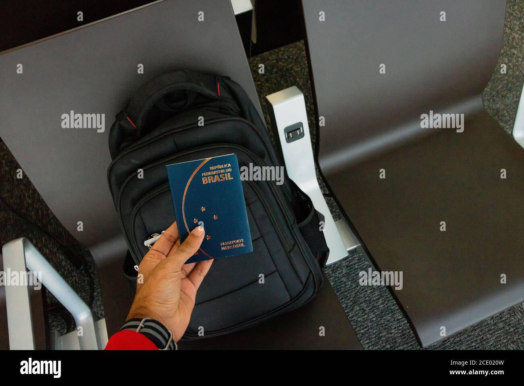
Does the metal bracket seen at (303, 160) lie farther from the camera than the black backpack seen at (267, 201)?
Yes.
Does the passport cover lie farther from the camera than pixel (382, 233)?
No.
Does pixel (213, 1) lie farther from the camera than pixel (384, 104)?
No.
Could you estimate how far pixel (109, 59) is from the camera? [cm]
91.2 cm.
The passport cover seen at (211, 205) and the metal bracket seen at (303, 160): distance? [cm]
29.0 cm.
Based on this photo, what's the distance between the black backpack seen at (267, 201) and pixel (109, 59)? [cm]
31.1 cm.
